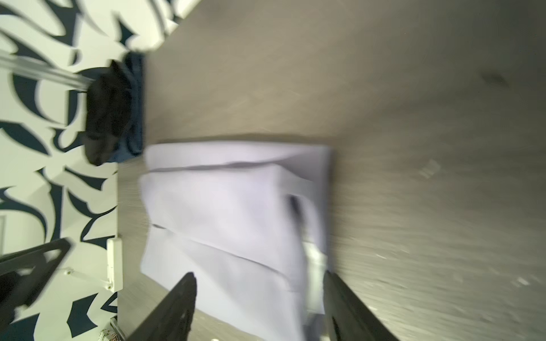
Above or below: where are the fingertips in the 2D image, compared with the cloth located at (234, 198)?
below
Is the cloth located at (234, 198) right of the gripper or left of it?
left
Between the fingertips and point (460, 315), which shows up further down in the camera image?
point (460, 315)
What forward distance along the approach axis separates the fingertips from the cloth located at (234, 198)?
13.2 cm
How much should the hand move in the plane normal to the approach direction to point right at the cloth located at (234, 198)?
left by 3.8 cm, then down by 4.3 cm
